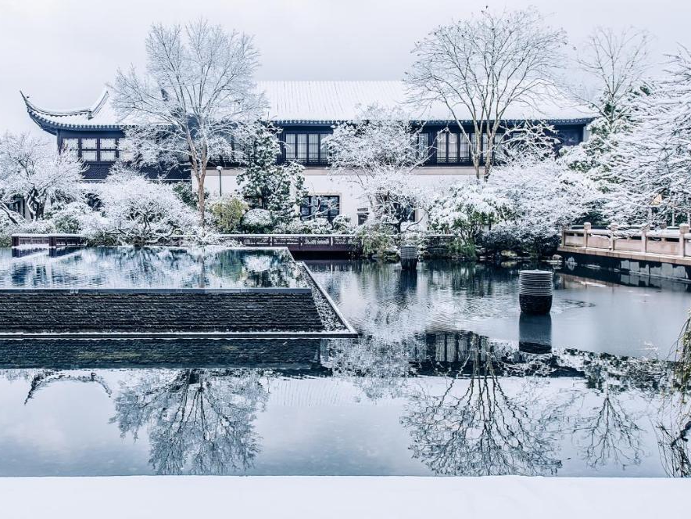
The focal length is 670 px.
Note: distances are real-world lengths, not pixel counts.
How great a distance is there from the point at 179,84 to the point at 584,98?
69.3 feet

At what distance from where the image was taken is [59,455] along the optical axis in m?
5.16

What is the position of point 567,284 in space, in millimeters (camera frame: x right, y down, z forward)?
(5673, 638, 17773)

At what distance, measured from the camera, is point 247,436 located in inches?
223

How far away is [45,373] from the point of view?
760 cm

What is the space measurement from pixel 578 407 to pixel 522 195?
19.5 meters

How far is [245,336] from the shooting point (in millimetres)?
9701

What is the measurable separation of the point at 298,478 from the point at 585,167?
25.6 metres

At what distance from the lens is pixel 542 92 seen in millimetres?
35252

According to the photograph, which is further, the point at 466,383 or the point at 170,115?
the point at 170,115

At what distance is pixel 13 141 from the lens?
27.6 meters

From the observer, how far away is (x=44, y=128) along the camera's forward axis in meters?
31.1

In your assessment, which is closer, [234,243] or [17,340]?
[17,340]

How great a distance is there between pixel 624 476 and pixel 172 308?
6.88 metres

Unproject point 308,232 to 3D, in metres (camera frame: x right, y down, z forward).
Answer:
(-1.56, -1.11, 27.94)

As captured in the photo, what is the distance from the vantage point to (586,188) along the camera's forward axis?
25.0 m

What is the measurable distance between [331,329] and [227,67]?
21.2m

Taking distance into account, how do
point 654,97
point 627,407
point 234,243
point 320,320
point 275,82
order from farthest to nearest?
1. point 275,82
2. point 234,243
3. point 320,320
4. point 654,97
5. point 627,407

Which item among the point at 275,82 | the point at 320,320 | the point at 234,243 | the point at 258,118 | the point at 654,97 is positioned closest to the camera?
the point at 654,97

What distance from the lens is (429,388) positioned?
7316 millimetres

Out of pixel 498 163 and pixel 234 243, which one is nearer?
pixel 234 243

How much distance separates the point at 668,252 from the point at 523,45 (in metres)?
11.6

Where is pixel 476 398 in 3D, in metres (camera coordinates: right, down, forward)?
(1.32, 1.41, 6.96)
